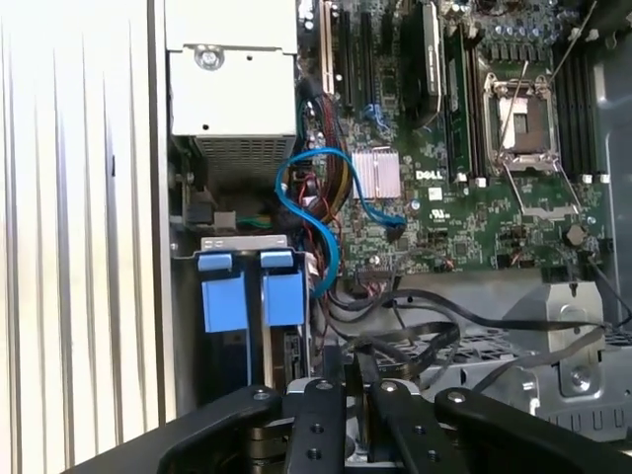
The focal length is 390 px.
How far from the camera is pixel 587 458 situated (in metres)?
0.076

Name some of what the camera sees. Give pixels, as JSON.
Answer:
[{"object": "blue cable", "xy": [327, 236]}]

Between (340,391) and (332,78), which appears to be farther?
(332,78)

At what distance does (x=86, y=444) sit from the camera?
0.320 metres

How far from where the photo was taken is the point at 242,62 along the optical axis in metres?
0.197

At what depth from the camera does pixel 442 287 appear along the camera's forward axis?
1.239ft

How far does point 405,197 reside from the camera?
359 mm

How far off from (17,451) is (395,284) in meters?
0.343

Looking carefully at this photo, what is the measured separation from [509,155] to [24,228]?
441 millimetres

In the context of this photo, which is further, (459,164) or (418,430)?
(459,164)

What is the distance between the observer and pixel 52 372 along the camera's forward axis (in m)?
0.319

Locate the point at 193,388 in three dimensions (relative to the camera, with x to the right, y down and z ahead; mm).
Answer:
(-79, 94, 251)

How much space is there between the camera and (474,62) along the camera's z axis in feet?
1.226

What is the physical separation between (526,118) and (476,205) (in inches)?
4.13

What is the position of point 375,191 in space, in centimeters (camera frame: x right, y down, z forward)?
(5.4, -4.6, 35.1)

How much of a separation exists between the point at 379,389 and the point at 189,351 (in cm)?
16.5

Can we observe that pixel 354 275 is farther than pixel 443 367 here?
Yes

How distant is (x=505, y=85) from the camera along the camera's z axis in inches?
15.02
